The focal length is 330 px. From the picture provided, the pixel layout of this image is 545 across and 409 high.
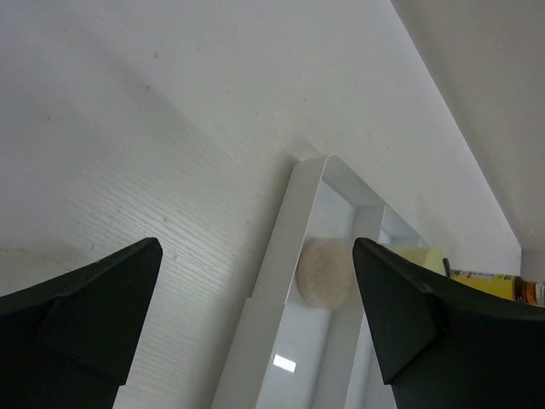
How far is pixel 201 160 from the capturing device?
0.237 metres

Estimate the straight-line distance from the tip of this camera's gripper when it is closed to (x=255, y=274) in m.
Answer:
0.117

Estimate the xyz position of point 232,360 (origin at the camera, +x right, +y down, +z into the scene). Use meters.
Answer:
(-0.023, 0.105, 0.230)

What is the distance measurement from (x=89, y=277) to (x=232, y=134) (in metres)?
0.178

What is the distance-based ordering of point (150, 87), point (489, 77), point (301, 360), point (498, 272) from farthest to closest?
point (498, 272)
point (489, 77)
point (301, 360)
point (150, 87)

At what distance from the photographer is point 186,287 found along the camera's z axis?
222 mm

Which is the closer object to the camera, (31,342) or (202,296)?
(31,342)

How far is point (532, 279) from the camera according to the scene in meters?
0.810

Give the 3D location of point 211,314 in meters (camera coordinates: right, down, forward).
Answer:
(-0.038, 0.074, 0.232)

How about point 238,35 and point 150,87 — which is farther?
point 238,35

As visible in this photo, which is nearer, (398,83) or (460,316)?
(460,316)

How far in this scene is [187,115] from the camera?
9.13 inches

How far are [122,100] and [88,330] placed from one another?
0.153 meters

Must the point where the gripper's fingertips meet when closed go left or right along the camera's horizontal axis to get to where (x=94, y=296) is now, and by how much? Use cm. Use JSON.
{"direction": "left", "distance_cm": 4.7}

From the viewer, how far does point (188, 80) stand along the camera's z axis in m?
0.235

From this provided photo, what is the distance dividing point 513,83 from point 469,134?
0.118m

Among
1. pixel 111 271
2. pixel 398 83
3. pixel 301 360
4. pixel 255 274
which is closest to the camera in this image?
pixel 111 271

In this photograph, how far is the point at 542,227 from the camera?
73.7 centimetres

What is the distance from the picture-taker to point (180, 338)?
0.216 meters

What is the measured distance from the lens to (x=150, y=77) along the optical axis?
216 millimetres

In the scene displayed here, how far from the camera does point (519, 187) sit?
669mm

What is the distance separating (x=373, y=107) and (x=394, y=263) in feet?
1.101

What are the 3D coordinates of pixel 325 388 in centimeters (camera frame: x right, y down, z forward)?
(5.1, 15.4, 28.4)

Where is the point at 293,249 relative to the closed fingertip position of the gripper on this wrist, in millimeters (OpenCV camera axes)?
(25, 13, 96)

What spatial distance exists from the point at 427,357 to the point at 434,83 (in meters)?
0.561

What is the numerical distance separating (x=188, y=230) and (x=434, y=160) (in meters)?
0.425

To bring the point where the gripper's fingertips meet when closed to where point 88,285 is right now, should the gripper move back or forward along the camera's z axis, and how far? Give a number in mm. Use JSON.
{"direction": "back", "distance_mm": 54}
